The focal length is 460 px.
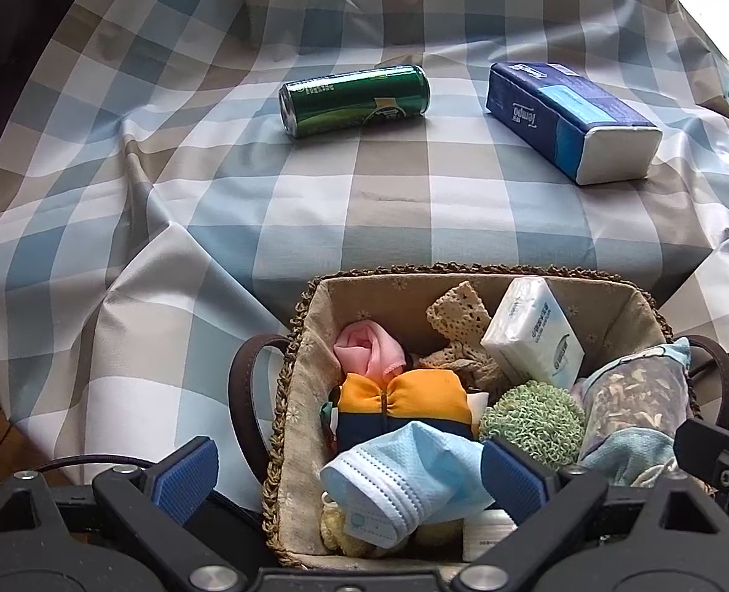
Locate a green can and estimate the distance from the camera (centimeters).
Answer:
(356,99), 41.2 centimeters

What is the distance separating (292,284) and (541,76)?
12.51 inches

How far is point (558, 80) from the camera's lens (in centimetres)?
38.9

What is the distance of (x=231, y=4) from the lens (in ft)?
1.928

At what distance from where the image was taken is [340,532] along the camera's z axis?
0.672 ft

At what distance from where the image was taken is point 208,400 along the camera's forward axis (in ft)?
0.811

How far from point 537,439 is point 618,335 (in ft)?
0.405

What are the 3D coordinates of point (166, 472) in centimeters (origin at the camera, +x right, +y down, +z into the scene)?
(-4.9, 4.3, 9.9)

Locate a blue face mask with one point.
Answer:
(396,477)

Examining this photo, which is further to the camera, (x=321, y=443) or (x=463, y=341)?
(x=463, y=341)

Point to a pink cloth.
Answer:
[368, 350]

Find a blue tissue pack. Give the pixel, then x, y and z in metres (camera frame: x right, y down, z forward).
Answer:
(571, 115), at (0.174, -0.156, 0.339)

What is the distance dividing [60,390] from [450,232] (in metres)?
0.322

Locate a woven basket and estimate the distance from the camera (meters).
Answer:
(284, 402), 0.237 meters

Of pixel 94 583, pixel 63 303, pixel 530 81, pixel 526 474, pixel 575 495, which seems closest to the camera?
pixel 94 583

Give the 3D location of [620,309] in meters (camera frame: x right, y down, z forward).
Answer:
(0.177, 0.006, 0.283)

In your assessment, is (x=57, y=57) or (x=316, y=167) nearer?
(x=316, y=167)

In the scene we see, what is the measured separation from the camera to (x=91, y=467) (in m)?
0.205

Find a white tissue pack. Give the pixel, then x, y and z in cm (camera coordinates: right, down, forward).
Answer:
(534, 336), at (9.8, 2.2, 25.1)

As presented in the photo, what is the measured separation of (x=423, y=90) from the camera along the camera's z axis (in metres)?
0.426

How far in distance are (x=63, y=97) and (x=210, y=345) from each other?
46.9 centimetres

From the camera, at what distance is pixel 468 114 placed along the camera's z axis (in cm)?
45.9

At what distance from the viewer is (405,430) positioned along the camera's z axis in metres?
0.191
